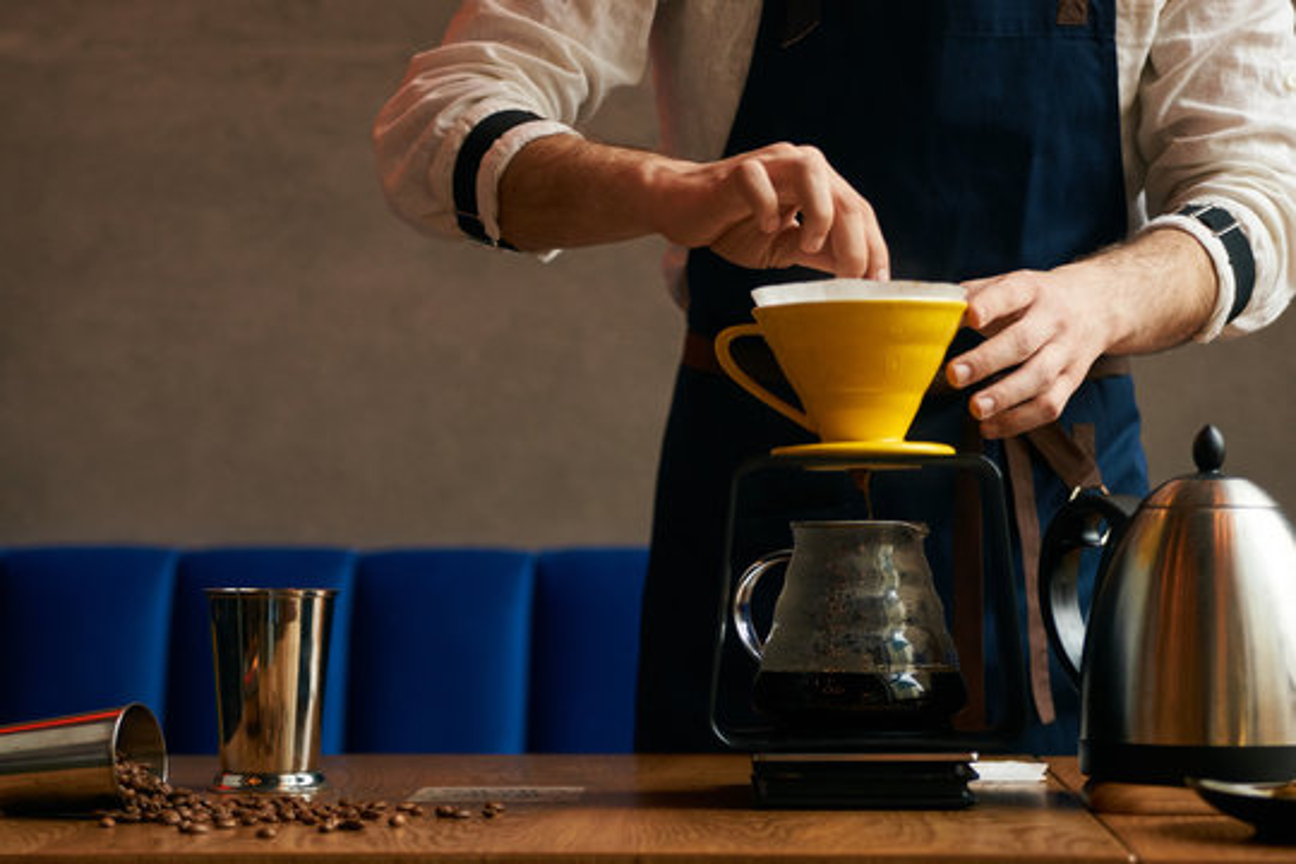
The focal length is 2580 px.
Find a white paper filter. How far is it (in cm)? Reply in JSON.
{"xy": [855, 291], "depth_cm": 137.8}
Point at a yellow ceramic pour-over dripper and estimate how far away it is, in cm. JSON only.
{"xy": [853, 358], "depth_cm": 137.5}
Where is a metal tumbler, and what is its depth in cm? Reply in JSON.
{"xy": [270, 685], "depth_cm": 147.1}
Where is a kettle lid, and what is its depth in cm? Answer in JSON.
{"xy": [1210, 481], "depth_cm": 137.6}
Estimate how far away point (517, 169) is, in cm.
171.0
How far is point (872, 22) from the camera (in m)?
1.80
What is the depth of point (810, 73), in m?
1.81
